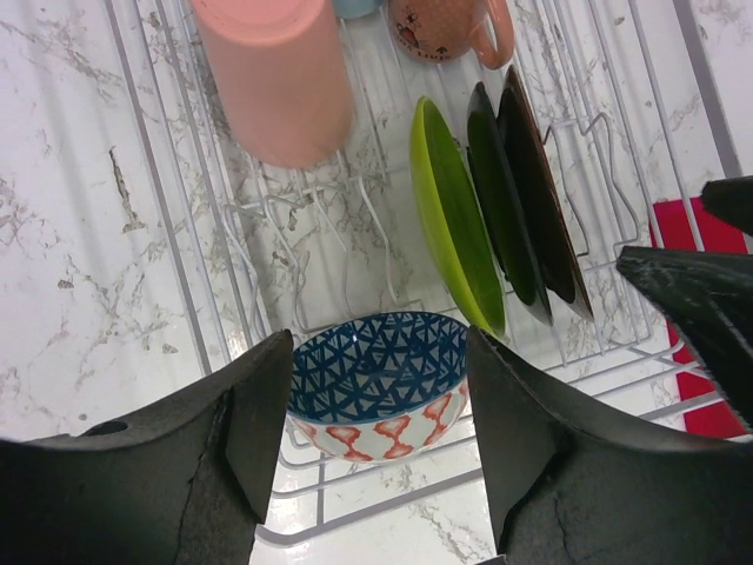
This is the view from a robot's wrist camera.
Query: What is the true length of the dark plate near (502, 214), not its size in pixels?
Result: Approx. 118 millimetres.
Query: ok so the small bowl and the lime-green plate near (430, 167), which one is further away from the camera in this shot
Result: The small bowl.
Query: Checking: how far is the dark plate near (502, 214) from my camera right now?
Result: Approx. 229 millimetres.
